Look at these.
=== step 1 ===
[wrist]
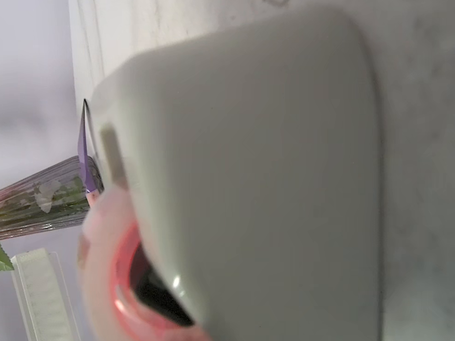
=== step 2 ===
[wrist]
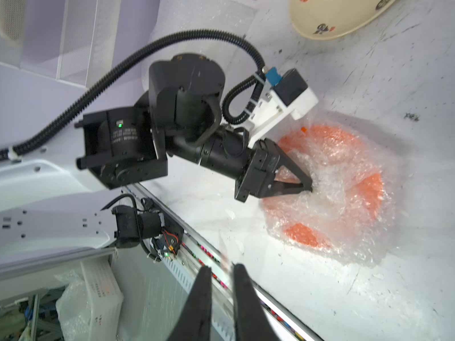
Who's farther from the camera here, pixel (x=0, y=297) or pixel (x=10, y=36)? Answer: Pixel (x=0, y=297) is further away.
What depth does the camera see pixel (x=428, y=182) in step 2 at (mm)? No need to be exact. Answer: Roughly 206 millimetres.
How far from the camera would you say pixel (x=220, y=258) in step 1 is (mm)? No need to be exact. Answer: Estimated at 61 millimetres.
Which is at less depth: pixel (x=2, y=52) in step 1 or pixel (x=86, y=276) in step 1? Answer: Pixel (x=86, y=276) in step 1 is nearer.
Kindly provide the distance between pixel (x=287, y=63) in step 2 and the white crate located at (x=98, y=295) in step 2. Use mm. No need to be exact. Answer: I get 827 millimetres.
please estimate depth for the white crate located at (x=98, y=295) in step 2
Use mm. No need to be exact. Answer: Looks like 628 millimetres.
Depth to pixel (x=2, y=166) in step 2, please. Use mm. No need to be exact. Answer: 174 millimetres from the camera.
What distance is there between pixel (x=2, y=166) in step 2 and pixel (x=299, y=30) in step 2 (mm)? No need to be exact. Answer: I get 390 millimetres.
